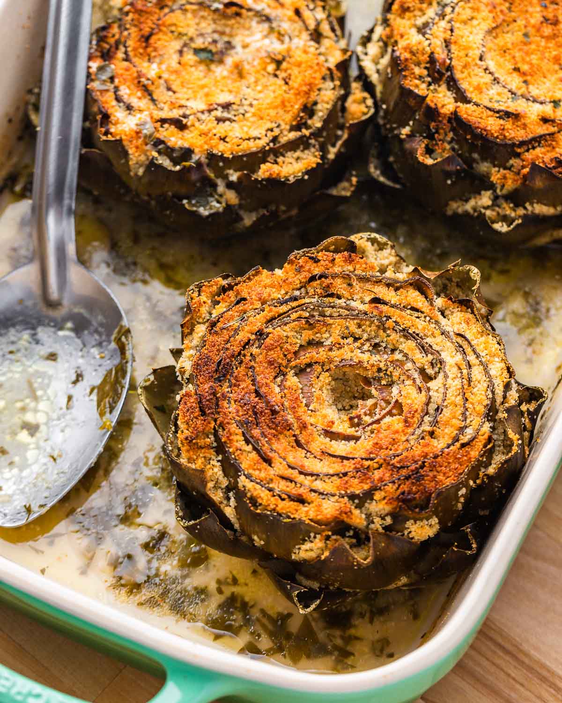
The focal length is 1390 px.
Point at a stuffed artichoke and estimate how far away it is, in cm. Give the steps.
Pixel: (341, 420)
Edge pixels: (142, 397), (529, 439)
Size in pixels = √((529 − 142)² + (439 − 397)²) = 389 px
Real size ≈ 11.0 cm
Distance from the camera = focal length × real size / size in pixels = 1390 × 11.0 / 389 = 39.3 cm
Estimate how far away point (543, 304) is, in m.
0.457
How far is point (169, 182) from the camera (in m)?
0.442
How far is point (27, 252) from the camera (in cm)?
47.4
